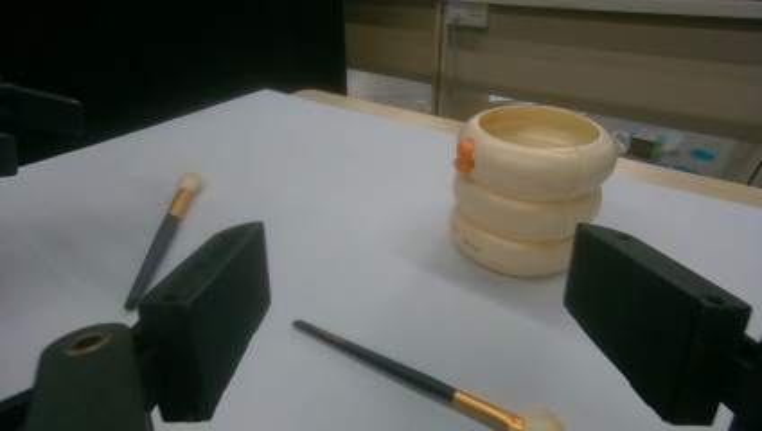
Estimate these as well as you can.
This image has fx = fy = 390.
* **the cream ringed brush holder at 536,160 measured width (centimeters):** 9.5
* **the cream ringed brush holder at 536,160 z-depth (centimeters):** 22.5
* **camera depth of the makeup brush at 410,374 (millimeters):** 214
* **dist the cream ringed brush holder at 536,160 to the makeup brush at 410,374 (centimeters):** 14.0
